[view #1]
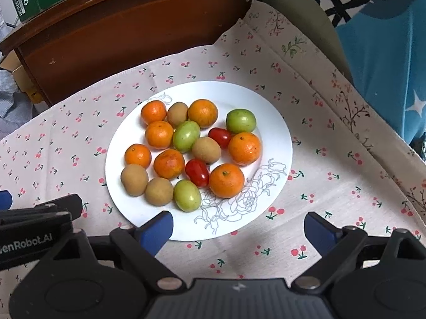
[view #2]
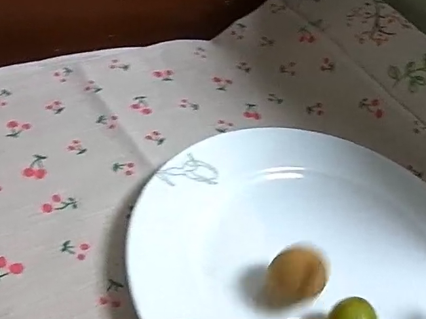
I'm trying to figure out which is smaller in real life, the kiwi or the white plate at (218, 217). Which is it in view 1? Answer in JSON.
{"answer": "kiwi"}

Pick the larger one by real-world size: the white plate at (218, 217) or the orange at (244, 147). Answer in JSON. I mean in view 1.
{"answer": "white plate"}

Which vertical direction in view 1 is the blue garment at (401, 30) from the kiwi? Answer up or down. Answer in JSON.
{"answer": "up"}

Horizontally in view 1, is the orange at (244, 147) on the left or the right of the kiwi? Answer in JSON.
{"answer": "right"}

